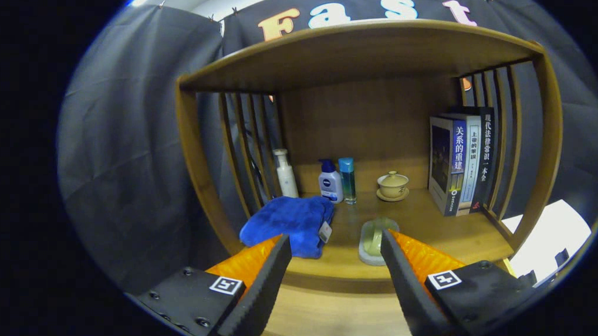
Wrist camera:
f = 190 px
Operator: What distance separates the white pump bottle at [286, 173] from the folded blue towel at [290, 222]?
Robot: around 19.1 centimetres
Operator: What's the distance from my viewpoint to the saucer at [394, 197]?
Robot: around 44.5 centimetres
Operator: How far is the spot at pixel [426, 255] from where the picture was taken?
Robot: around 8.6 centimetres
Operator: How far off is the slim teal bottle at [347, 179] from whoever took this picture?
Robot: around 47.3 centimetres
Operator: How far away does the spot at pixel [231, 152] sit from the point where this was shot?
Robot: around 37.9 centimetres
